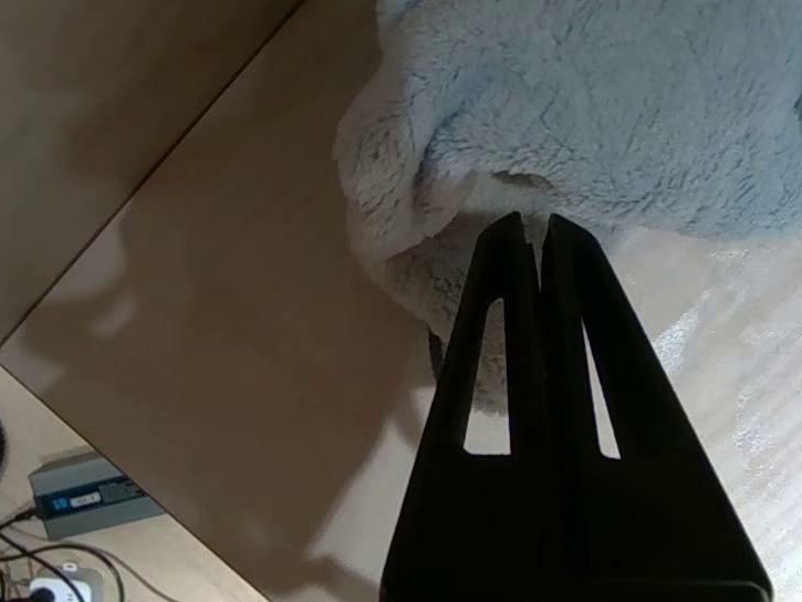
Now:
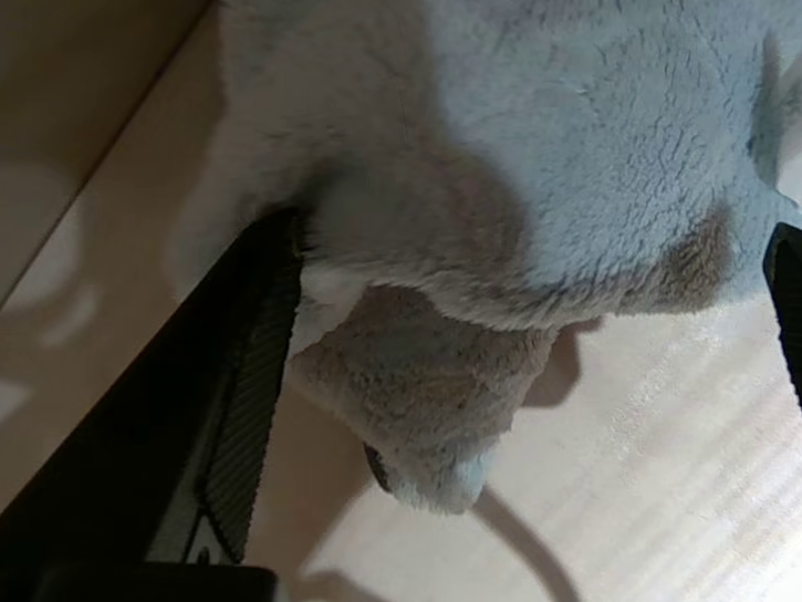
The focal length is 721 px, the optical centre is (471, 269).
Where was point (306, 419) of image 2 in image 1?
[377, 328]
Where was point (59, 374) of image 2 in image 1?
[165, 267]
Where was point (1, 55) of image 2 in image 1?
out of view
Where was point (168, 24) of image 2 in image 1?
out of view
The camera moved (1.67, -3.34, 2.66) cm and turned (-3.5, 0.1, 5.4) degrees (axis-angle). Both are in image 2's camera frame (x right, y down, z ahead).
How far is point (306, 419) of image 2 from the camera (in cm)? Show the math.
Match in image 1: (377, 328)
Lens distortion: small
Without the rotation = (377, 328) rotated by (3.5, -0.1, -5.4) degrees = (380, 293)
Disparity in y = 293 - 419 = -126 px
Pixels from centre = 293 - 269 = 24 px
Depth = (focal length × move down - pixels from centre × move ahead) / disparity = (721 × (-3.34) - 24 × 2.66) / (-126) = (-2408.14 - 63.84) / (-126) = -2471.98 / (-126) = 19.6 cm
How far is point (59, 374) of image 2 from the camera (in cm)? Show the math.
Match in image 1: (165, 267)
Lens distortion: small
Without the rotation = (165, 267) rotated by (3.5, -0.1, -5.4) degrees = (162, 252)
Disparity in y = 252 - 374 = -122 px
Pixels from centre = 252 - 269 = -17 px
Depth = (focal length × move down - pixels from centre × move ahead) / disparity = (721 × (-3.34) - (-17) × 2.66) / (-122) = (-2408.14 - (-45.22)) / (-122) = -2362.92 / (-122) = 19.4 cm
